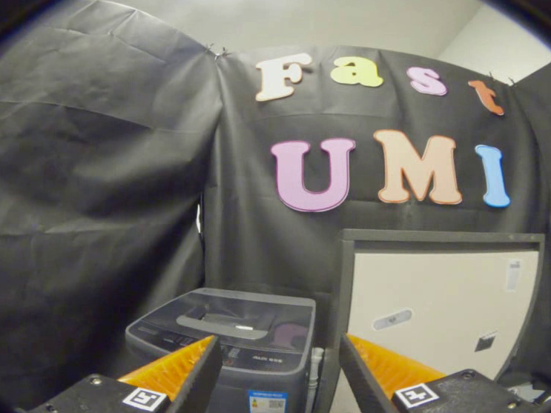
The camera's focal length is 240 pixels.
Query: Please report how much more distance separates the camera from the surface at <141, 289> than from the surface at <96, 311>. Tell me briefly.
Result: Depth difference is 15.9 centimetres.
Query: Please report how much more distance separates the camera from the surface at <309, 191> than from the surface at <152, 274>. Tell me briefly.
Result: Depth difference is 18.3 centimetres.
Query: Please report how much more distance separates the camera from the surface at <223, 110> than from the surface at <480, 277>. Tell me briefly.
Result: Depth difference is 71.1 centimetres.
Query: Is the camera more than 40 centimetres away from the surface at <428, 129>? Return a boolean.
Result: true
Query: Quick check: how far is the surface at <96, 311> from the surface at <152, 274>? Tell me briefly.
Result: Roughly 23.5 centimetres in a straight line.
